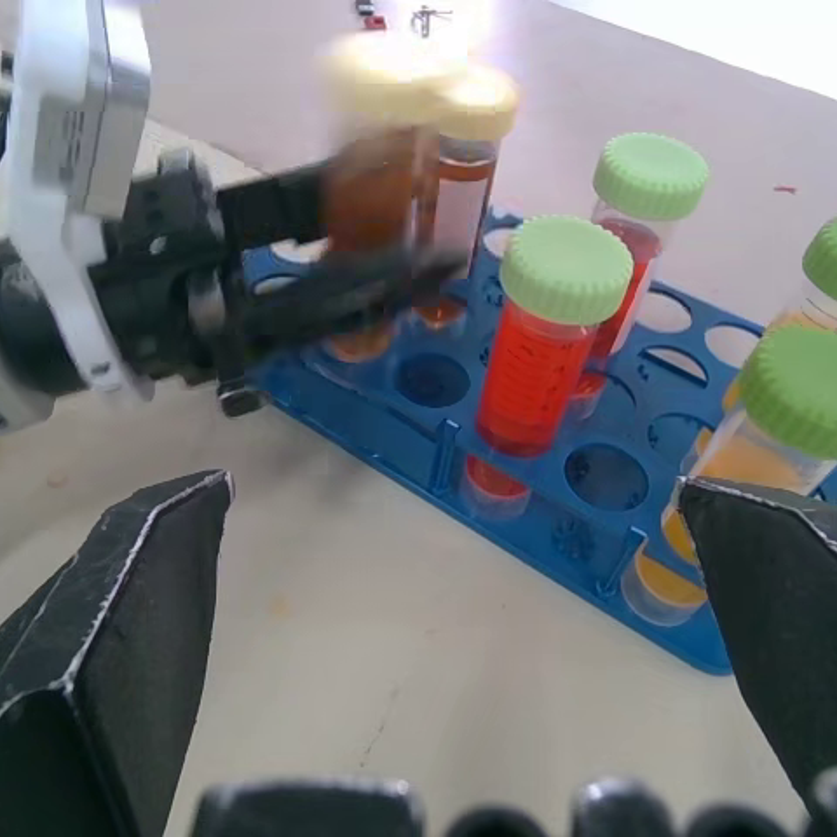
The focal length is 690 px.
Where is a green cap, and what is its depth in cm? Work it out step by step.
Pixel: (569, 269)
Edges: (506, 250), (625, 290)
Apparent size = sqrt((625 - 506)^2 + (290 - 250)^2) = 126 px
Actual size: about 3.4 cm
Depth = focal length * actual size / apparent size = 690 * 3.4 / 126 = 18.6 cm
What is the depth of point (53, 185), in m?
0.160
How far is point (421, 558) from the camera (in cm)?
25.3
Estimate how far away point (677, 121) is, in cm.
51.7
